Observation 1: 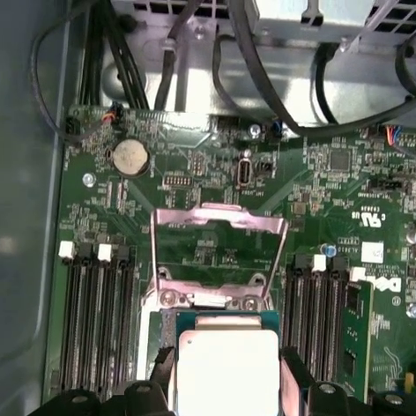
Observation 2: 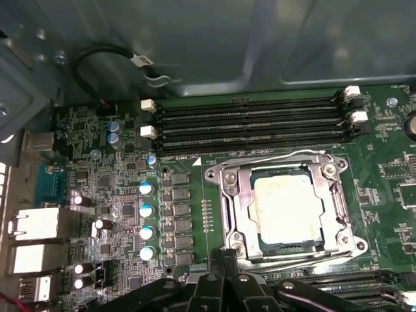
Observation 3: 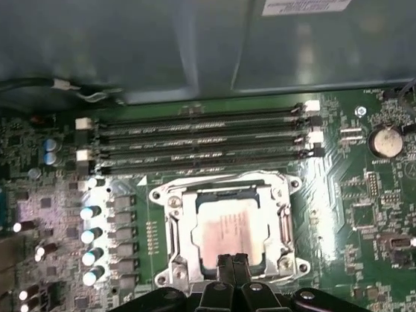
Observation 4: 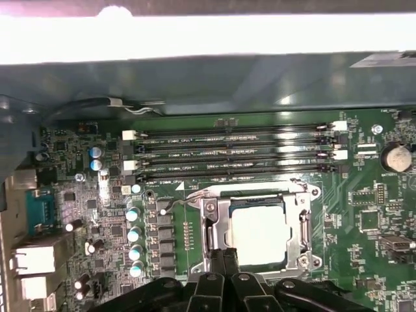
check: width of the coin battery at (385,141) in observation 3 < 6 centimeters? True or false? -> True.
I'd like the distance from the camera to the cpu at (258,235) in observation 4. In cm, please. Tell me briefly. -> 19.3 centimeters from the camera.
